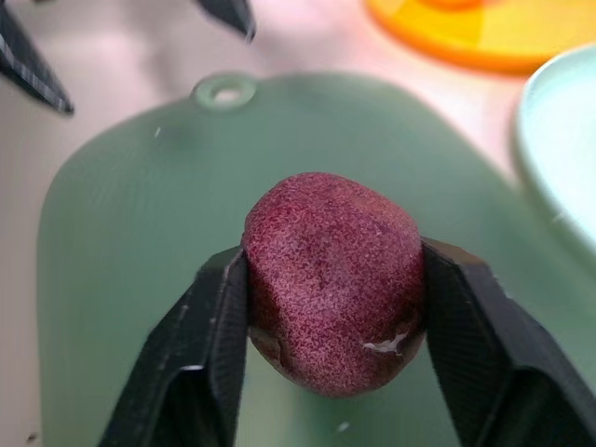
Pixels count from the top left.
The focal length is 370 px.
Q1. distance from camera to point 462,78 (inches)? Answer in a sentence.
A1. The camera is separated from point 462,78 by 9.2 inches.

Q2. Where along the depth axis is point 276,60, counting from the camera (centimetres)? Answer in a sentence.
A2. Point 276,60 lies at roughly 24.0 centimetres from the camera.

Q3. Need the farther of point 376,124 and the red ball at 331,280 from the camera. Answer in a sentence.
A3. Checking point 376,124 against the red ball at 331,280, the farther from the camera turns out to be point 376,124.

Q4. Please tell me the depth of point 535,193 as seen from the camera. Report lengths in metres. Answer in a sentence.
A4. Point 535,193 has a depth from the camera of 0.176 metres.

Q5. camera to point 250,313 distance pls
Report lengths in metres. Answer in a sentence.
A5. Looking through the camera, point 250,313 is about 0.087 metres away.

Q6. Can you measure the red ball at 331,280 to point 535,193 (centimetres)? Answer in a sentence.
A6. The 3D distance between the red ball at 331,280 and point 535,193 comes to 14.7 centimetres.

